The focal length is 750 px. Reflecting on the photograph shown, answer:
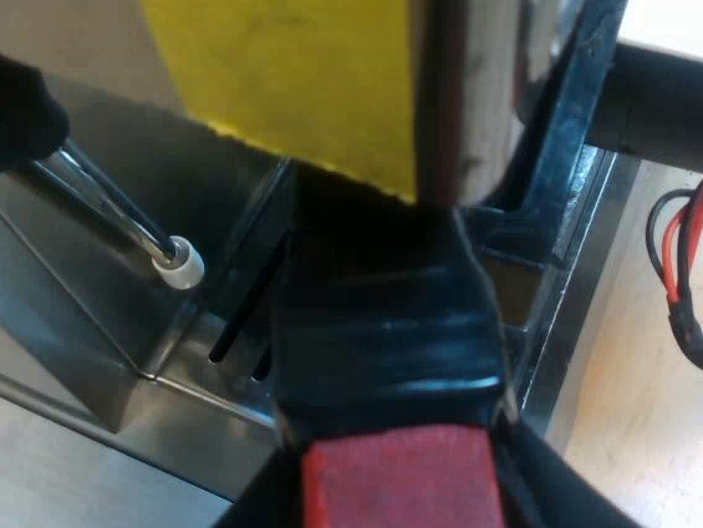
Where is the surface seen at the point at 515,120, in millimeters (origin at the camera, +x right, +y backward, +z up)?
(13, -61, 12)

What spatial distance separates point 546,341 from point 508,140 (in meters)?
0.19

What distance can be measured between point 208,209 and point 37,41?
179mm

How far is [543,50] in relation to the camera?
0.06 meters

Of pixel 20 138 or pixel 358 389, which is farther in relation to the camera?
pixel 20 138

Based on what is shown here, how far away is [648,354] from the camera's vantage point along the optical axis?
297mm

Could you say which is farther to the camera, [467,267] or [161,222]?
[161,222]

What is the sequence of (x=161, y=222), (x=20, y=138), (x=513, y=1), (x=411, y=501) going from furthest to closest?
(x=161, y=222), (x=20, y=138), (x=411, y=501), (x=513, y=1)

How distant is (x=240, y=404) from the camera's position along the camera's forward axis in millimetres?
234

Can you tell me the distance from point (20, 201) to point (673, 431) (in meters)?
0.23

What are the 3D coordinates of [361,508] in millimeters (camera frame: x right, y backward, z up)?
(1, -78, -26)

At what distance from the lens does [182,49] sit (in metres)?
0.06

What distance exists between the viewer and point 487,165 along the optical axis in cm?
6.2

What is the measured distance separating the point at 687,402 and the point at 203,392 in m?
0.18

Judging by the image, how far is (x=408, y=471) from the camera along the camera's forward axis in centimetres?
8.0

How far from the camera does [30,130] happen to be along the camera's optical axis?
5.86 inches

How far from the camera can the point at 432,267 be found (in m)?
0.09

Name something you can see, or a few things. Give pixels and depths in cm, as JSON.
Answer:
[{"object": "handle", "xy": [386, 341], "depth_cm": 8.3}, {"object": "steam wand", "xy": [118, 211], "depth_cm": 20.2}, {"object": "table", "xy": [666, 466], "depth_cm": 27.4}, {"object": "espresso machine", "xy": [467, 80], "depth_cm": 5.5}, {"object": "yellow label", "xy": [279, 55], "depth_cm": 5.9}, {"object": "drip tray", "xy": [579, 329], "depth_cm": 24.7}]
